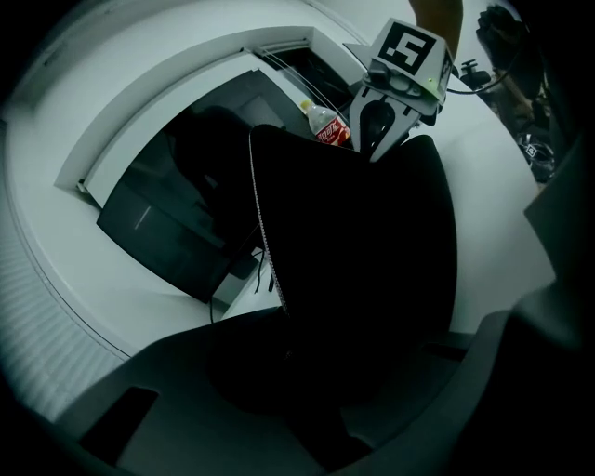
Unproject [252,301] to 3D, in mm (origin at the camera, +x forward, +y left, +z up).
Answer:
(380, 128, -185)

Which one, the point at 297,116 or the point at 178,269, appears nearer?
the point at 178,269

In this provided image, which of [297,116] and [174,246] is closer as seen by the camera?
[174,246]

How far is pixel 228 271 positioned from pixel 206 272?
0.056m

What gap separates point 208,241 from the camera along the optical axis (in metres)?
0.315

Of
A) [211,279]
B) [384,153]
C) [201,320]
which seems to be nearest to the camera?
[384,153]

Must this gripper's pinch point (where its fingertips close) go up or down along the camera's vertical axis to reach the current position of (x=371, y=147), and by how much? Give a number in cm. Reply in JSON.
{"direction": "up", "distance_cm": 18.6}

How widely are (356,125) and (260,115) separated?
11.21 inches

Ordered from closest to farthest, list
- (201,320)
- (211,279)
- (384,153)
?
(384,153), (211,279), (201,320)

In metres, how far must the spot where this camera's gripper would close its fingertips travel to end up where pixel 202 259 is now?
0.318

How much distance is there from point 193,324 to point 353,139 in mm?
683

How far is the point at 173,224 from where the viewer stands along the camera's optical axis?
0.874ft

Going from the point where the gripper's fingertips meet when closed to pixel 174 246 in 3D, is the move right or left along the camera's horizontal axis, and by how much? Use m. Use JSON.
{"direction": "left", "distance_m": 0.300}

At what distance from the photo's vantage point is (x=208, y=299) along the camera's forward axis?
33.1cm

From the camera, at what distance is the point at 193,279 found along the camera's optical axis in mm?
307

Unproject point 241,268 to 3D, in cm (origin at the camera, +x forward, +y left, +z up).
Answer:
(45.4, 18.7, -10.2)

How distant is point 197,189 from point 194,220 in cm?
7.5

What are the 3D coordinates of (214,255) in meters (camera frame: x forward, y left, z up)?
(0.326, 0.209, -0.043)

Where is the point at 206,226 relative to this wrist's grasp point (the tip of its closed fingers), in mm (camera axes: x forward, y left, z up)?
(197, 225, 83)

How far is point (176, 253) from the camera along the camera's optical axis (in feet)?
0.912

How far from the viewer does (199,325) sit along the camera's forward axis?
1.342 ft

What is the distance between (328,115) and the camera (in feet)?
0.925

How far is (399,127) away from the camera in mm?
124

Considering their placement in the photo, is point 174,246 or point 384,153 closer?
point 384,153

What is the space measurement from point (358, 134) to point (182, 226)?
0.393 meters

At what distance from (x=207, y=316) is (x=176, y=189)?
0.514 meters

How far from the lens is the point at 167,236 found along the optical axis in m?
0.263
